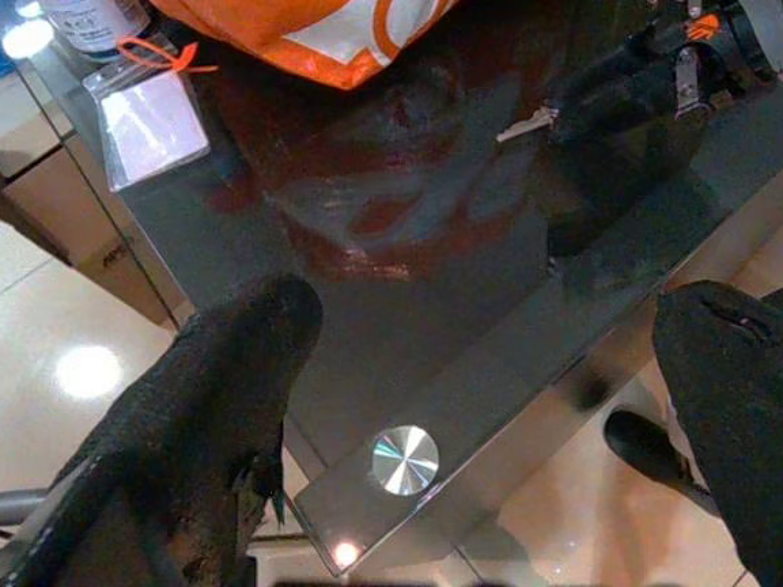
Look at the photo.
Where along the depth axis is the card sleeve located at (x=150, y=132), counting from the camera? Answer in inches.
Its depth is about 12.4 inches.
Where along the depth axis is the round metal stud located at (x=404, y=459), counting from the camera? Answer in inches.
Its depth is about 8.5 inches.
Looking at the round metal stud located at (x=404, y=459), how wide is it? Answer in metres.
It's about 0.027 metres across.
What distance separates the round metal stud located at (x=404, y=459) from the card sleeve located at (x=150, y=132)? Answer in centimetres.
Estimated: 24.0 centimetres.
